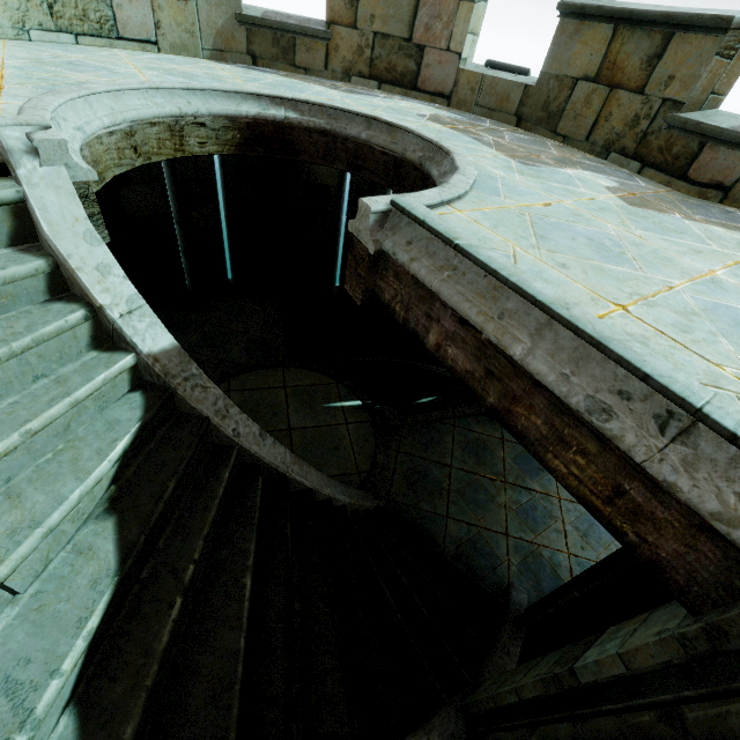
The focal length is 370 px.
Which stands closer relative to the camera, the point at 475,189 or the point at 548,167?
the point at 475,189

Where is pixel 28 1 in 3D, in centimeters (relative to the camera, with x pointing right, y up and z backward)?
(-423, 456, -458)

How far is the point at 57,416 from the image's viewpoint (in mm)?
2154

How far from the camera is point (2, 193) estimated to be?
6.90 feet

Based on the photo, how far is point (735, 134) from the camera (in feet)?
12.0

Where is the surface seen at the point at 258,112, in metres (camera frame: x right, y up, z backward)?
(-1.33, 3.07, -4.41)

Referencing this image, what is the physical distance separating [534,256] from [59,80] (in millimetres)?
4631

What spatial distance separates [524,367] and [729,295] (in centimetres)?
164

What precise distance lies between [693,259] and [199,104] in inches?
195

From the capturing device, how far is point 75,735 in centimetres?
178

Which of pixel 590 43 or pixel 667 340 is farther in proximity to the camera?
pixel 590 43

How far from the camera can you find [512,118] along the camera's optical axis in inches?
230

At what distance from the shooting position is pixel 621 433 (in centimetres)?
138

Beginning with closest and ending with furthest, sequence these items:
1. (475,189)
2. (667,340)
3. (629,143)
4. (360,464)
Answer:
(667,340) → (475,189) → (629,143) → (360,464)

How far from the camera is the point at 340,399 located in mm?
7113

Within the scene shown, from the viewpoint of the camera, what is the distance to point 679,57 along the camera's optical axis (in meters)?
4.04

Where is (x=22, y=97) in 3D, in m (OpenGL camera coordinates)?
(-2.75, 2.15, -2.93)

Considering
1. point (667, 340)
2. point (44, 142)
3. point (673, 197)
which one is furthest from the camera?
point (673, 197)

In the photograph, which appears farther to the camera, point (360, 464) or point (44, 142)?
point (360, 464)

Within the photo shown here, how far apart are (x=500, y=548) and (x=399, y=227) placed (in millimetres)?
5075

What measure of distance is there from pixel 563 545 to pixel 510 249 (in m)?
5.29

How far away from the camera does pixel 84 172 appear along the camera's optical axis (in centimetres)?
242

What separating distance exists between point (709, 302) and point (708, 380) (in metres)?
0.90
